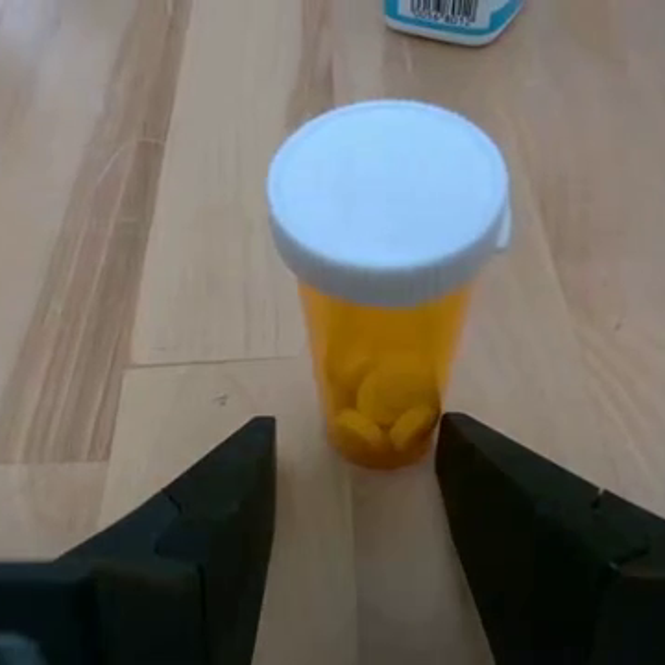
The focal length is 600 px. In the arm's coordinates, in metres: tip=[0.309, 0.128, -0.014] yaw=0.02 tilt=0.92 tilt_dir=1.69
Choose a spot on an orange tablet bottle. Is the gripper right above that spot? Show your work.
Orange tablet bottle: pixel (388, 278)
Spot straight below the gripper: (358, 437)
Error right in the picture ≈ 0.006 m
Error up in the picture ≈ -0.001 m
Picture right, in the arm's axes = (cos(yaw), sin(yaw)) = (cos(0.02), sin(0.02)) = (1.000, 0.020)
Picture up, in the arm's axes = (-sin(yaw), cos(yaw)) = (-0.020, 1.000)
Move = error right × picture right + error up × picture up = 0.006 × (1.000, 0.020) + (-0.001) × (-0.020, 1.000) = (0.006, -0.001) m
Target = tip + move = (0.309, 0.128) + (0.006, -0.001) = (0.315, 0.127) m
Distance to move = √(0.006² + (-0.001)²) = 0.006 m
Lined up (within 0.02 m)? 0.006 < 0.02, so yes
